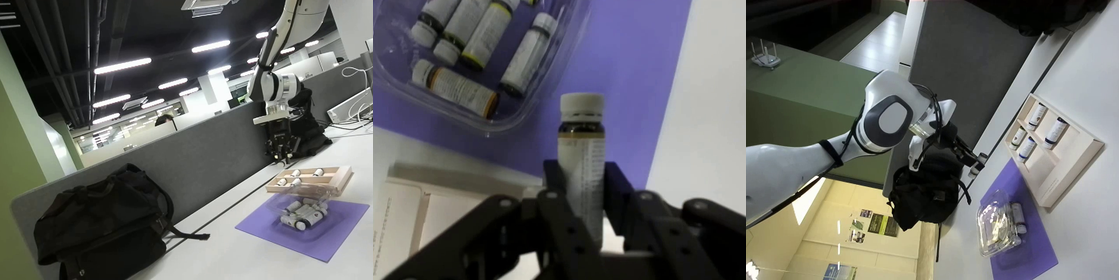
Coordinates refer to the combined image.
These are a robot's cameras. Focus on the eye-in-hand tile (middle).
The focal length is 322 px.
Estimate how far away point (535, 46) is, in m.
0.292
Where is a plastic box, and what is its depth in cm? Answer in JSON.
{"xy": [489, 127], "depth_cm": 30.7}
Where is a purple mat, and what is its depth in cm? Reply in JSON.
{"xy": [626, 58], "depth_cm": 32.3}
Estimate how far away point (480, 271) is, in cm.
10.5
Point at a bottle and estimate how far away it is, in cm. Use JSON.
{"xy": [581, 161], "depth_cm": 15.6}
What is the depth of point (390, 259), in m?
0.264
